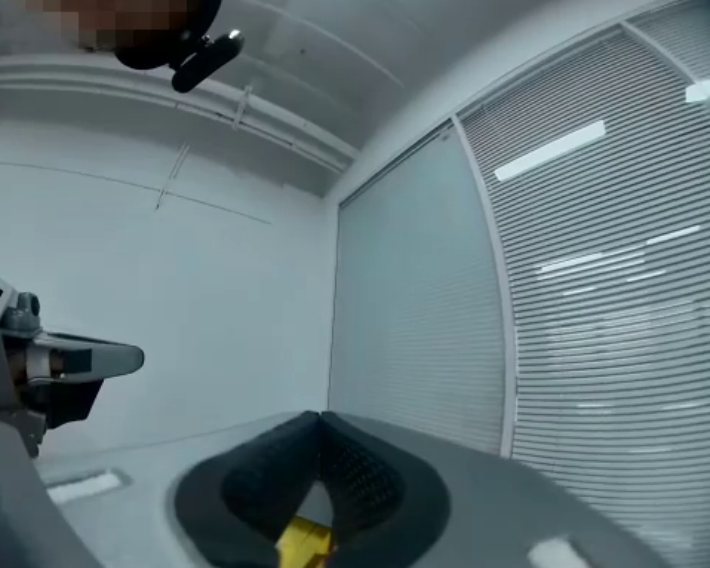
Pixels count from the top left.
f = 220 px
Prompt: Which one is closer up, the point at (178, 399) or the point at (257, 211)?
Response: the point at (178, 399)

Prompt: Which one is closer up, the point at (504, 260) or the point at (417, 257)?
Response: the point at (504, 260)

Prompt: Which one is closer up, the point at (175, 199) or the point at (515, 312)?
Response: the point at (515, 312)

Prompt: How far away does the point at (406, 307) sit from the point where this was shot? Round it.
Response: 1.14 m

